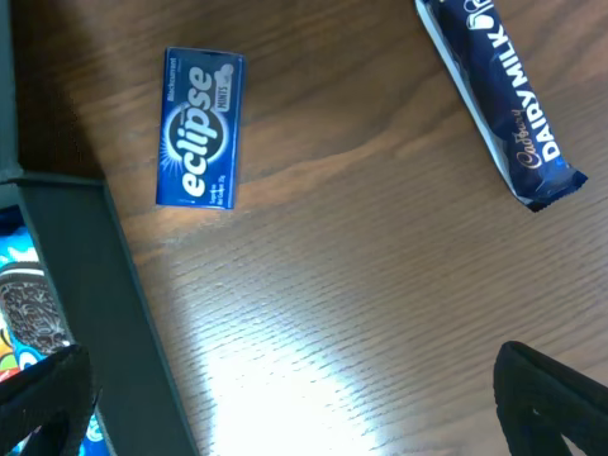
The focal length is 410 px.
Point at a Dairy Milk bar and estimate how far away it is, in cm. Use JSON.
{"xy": [508, 103], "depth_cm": 21.0}
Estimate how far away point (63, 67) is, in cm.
21.6
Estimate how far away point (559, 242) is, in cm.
24.5
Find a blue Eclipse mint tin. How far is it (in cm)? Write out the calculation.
Location: (200, 127)
Opposite edges: (195, 206), (204, 50)
Size in pixels = √((204 − 195)² + (206 − 50)²) = 156 px
Physical size ≈ 7.7 cm
Distance = focal length × physical size / size in pixels = 410 × 7.7 / 156 = 20.2 cm
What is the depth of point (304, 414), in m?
0.241
